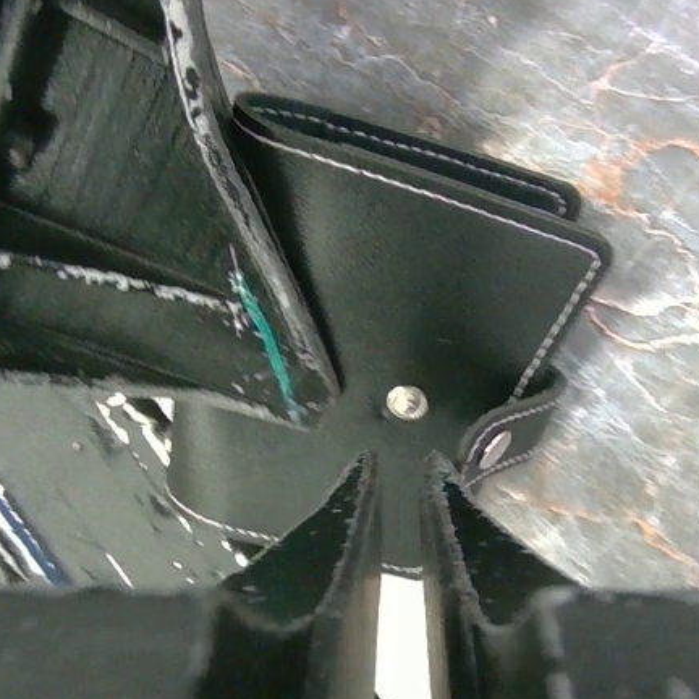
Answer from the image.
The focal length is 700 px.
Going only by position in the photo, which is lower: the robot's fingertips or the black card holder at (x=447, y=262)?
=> The robot's fingertips
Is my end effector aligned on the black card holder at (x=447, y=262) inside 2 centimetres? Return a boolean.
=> False
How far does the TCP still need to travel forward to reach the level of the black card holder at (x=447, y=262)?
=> 24 millimetres
